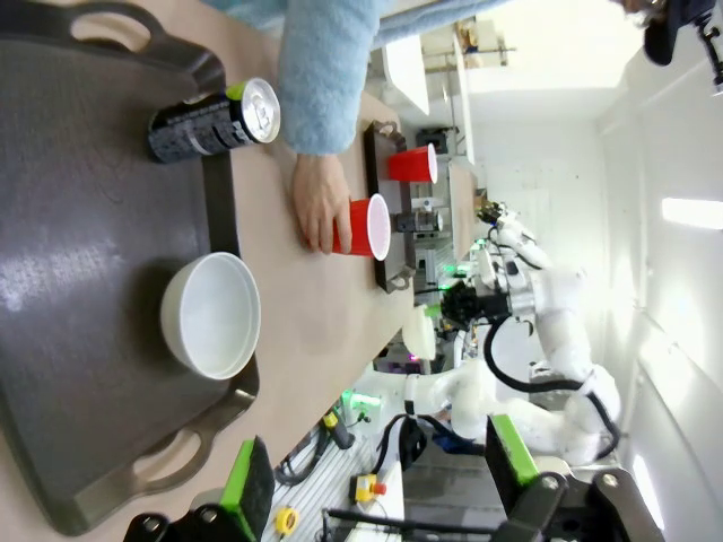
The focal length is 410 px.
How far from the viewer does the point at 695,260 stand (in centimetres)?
239.9

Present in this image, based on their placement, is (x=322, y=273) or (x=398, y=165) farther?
(x=398, y=165)

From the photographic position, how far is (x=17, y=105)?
20.0 cm

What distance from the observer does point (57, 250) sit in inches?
9.88

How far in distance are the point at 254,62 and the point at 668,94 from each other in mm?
3619

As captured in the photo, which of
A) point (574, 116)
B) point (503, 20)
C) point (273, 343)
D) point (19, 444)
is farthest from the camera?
point (574, 116)

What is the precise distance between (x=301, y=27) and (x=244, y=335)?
1.169ft

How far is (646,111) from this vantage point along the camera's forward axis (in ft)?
9.457

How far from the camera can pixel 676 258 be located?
2.714 m

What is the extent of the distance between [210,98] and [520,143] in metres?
5.089

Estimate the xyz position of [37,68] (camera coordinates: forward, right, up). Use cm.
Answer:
(21.2, -23.7, 16.0)

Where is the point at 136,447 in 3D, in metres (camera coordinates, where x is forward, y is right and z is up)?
(0.313, -0.195, -0.151)

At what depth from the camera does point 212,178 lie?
401mm

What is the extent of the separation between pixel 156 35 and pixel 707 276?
3414mm

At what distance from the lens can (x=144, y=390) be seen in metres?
0.333

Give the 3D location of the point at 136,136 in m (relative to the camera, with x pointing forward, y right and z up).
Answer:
(0.319, -0.195, 0.130)

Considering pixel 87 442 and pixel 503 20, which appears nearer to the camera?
pixel 87 442

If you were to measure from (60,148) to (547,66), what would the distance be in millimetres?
4435

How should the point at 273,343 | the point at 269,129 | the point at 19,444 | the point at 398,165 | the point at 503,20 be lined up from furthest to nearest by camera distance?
the point at 503,20 > the point at 398,165 > the point at 273,343 > the point at 269,129 > the point at 19,444

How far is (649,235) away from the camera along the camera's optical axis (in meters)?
3.232

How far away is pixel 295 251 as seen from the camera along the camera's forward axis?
0.596 meters

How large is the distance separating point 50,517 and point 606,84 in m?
4.820
